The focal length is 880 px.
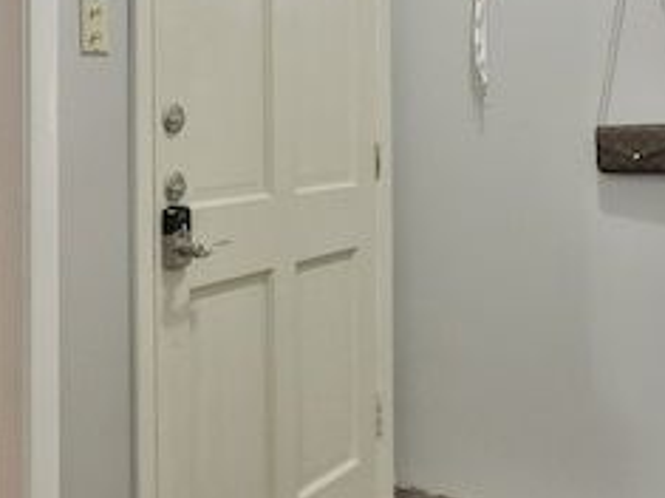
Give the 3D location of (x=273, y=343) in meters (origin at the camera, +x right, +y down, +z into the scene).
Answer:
(-0.15, 0.22, 2.24)

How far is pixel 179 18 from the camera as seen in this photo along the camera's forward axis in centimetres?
185

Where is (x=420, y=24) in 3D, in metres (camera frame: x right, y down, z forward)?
(0.26, -0.68, 2.57)

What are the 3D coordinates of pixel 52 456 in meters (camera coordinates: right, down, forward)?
(-0.52, 0.37, 1.66)

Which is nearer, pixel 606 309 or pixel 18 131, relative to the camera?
pixel 18 131

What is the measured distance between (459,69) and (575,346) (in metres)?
0.82

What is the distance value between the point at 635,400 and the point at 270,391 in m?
0.95

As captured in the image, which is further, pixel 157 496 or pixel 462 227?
pixel 462 227

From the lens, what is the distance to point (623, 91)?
230 cm

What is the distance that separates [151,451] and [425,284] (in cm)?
108

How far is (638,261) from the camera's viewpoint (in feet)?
7.69

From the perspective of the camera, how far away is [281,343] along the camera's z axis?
7.45 ft

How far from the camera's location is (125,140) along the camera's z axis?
1.76 m

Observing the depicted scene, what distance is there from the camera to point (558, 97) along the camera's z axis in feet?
7.84

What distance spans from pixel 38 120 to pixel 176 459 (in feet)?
2.69

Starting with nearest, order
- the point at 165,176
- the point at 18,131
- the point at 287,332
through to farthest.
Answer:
the point at 18,131
the point at 165,176
the point at 287,332

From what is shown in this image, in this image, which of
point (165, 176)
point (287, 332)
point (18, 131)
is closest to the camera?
point (18, 131)

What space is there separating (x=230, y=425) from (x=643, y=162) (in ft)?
3.97

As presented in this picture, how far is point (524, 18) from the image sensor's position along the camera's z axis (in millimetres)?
2400

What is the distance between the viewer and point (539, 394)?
8.34 ft

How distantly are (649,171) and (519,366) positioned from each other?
0.66 m

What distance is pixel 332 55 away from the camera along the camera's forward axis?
2.35 meters

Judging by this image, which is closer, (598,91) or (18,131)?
(18,131)
